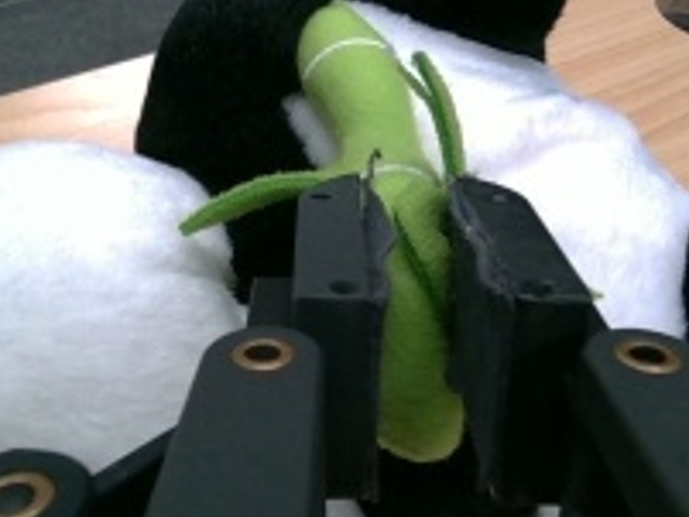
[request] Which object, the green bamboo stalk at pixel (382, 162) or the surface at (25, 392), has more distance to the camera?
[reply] the green bamboo stalk at pixel (382, 162)
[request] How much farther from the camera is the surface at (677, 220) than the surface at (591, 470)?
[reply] ~2.4 in
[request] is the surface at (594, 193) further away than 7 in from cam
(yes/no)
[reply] no
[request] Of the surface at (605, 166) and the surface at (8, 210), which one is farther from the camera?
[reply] the surface at (605, 166)
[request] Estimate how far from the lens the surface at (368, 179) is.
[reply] ~4.4 in
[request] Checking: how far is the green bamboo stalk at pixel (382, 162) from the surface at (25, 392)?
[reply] ~2.4 in
